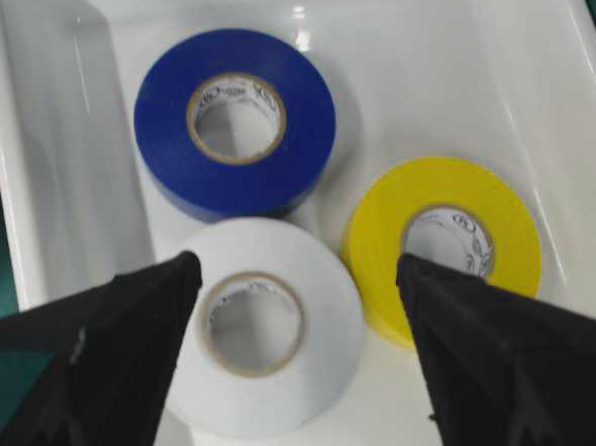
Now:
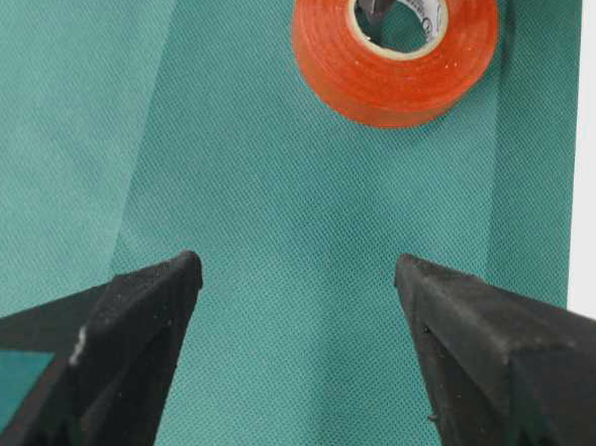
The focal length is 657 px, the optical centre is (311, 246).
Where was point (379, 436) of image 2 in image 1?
out of view
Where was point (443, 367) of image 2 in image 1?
on the gripper
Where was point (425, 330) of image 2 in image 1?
on the gripper
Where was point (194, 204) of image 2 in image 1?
out of view
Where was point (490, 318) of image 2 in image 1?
on the gripper
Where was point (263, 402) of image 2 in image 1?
out of view
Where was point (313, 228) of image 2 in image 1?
out of view
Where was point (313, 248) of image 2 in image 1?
out of view
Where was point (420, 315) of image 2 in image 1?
on the gripper
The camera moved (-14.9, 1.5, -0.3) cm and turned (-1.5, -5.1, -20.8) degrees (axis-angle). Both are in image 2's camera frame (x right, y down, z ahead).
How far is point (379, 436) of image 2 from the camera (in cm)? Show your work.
In image 1: out of view, so can't triangulate
Estimated depth ≈ 22.4 cm
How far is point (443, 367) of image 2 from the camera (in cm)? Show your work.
In image 1: it moves with the camera, so can't triangulate
Estimated depth ≈ 12.8 cm
